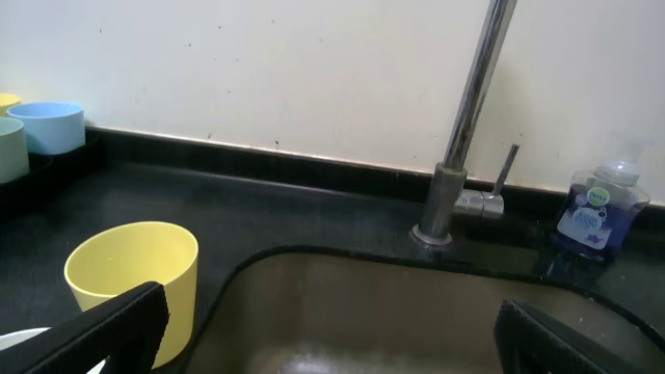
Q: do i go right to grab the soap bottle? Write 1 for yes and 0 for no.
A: 1
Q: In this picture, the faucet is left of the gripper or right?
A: right
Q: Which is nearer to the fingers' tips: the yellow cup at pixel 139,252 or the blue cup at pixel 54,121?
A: the yellow cup
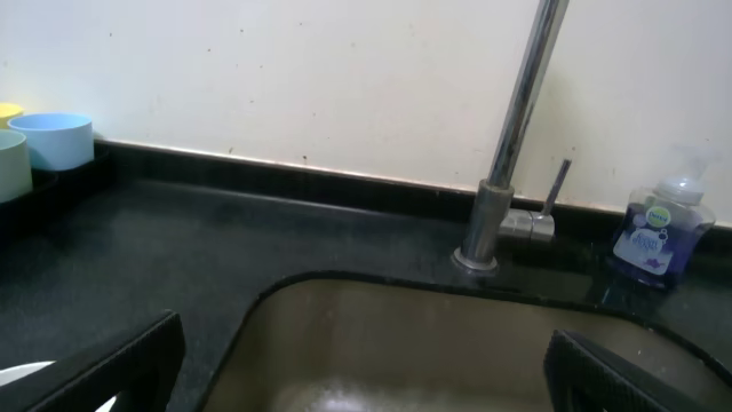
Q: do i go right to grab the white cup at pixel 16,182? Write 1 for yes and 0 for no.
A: 0
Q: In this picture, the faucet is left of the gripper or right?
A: right
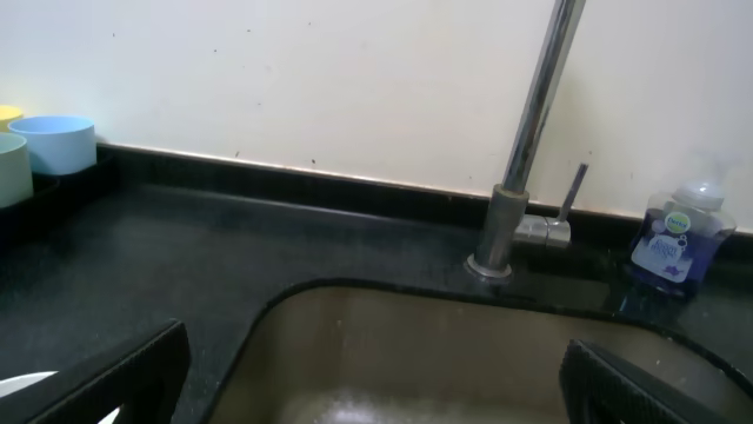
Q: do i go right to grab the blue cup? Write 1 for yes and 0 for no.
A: 0
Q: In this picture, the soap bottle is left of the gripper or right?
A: right
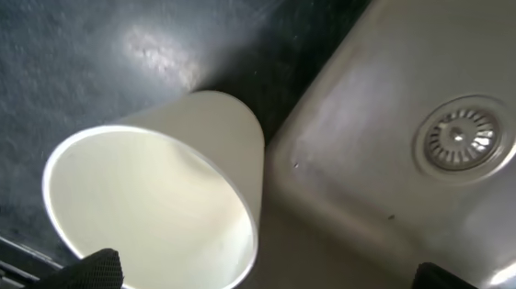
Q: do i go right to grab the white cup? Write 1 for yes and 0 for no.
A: 0
